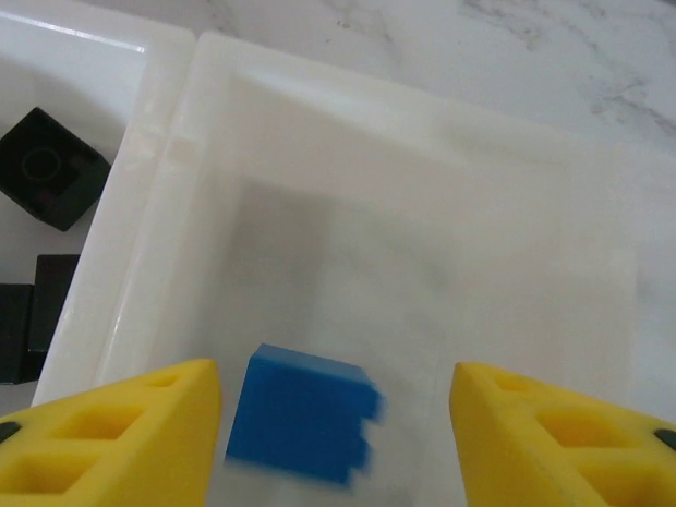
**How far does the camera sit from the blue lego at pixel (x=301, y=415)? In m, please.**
0.130

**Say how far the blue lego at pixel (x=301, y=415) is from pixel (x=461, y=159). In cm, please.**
9.2

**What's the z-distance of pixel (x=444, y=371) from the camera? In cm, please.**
18.4

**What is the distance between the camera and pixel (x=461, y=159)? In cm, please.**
13.0

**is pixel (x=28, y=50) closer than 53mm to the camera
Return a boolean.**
False

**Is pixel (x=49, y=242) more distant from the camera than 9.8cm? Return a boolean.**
True

